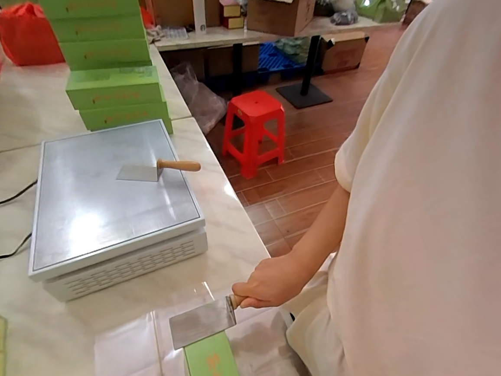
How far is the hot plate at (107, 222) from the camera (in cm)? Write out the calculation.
Edges: (28, 275), (202, 214)
Physical size ≈ 46.2 cm
Apparent size = sqrt((202 - 28)^2 + (275 - 214)^2) = 184 px
Focal length ≈ 270 px
Depth = focal length * physical size / apparent size = 270 * 46.2 / 184 = 67.8 cm
